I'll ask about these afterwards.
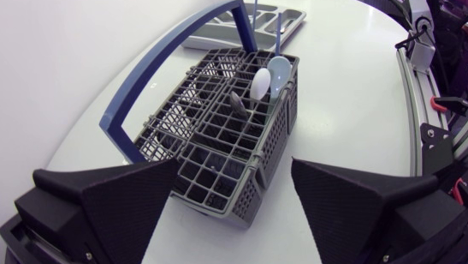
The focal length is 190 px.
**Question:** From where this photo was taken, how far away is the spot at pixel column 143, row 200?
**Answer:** approximately 0.069 metres

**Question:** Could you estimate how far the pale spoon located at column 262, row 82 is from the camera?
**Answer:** approximately 0.189 metres

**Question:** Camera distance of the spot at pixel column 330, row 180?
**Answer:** approximately 0.067 metres

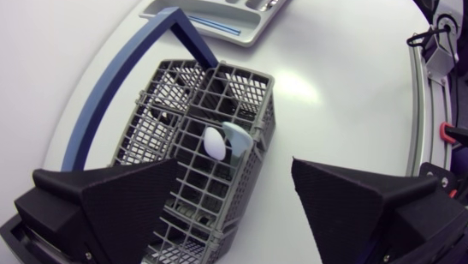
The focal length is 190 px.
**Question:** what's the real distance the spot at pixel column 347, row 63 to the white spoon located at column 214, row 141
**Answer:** approximately 0.289 metres

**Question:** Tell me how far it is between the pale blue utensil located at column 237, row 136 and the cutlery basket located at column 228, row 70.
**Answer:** approximately 0.093 metres

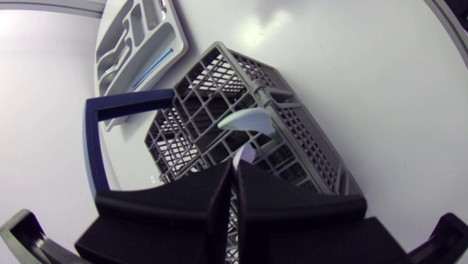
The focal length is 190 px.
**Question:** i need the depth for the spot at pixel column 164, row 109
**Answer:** approximately 0.180 metres

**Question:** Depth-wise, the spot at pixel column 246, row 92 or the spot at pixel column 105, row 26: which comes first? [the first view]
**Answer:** the spot at pixel column 246, row 92

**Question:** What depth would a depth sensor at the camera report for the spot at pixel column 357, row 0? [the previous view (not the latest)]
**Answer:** approximately 0.326 metres

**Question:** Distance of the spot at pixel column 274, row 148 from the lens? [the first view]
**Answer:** approximately 0.238 metres

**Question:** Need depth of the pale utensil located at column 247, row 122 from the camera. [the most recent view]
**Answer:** approximately 0.107 metres

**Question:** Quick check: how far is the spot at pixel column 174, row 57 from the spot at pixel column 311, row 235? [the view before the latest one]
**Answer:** approximately 0.422 metres

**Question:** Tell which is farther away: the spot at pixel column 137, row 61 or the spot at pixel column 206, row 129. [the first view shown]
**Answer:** the spot at pixel column 137, row 61

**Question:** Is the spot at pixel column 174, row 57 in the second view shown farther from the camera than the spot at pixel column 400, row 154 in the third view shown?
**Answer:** yes

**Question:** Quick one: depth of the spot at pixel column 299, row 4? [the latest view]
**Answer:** approximately 0.203 metres

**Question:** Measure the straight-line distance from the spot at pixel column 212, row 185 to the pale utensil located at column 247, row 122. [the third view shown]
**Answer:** approximately 0.050 metres

